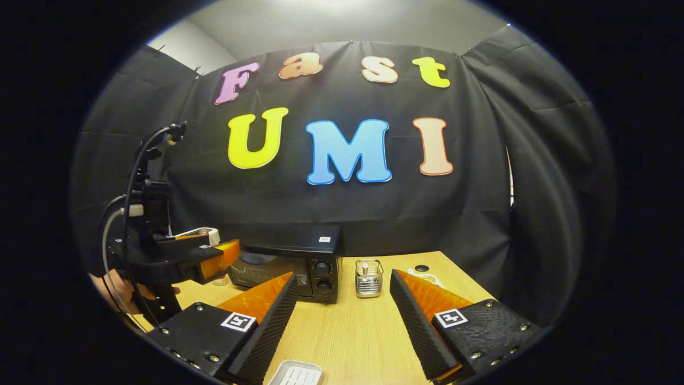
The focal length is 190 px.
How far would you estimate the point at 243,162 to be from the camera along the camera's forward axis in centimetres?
74.1

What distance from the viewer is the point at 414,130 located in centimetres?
72.7

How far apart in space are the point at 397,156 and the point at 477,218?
0.510 meters

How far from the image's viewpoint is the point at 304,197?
739mm

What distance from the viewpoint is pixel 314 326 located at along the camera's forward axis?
30.5 centimetres

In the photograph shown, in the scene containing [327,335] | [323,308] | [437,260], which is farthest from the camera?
[437,260]

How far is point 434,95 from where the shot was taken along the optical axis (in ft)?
2.384

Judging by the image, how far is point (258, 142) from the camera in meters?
0.744

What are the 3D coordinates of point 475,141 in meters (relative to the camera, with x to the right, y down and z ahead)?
(0.644, -0.287, 0.690)

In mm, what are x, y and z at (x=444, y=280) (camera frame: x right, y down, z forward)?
(323, 308, 449)

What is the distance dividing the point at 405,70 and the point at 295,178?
0.862 metres

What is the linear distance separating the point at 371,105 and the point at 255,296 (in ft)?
2.785

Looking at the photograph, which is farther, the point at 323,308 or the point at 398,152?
the point at 398,152

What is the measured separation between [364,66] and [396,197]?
77.8 cm

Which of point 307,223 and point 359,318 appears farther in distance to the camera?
point 307,223

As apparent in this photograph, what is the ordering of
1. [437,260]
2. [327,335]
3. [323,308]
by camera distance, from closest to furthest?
[327,335] → [323,308] → [437,260]

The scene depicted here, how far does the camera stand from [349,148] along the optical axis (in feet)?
2.403

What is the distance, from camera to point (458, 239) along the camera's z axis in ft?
2.280

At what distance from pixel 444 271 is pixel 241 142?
3.383 feet

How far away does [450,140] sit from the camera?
0.715m

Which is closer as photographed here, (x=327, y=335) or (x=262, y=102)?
(x=327, y=335)

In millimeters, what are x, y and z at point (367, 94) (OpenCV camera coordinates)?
(120, -517, 737)

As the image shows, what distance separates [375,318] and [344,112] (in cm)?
84.0
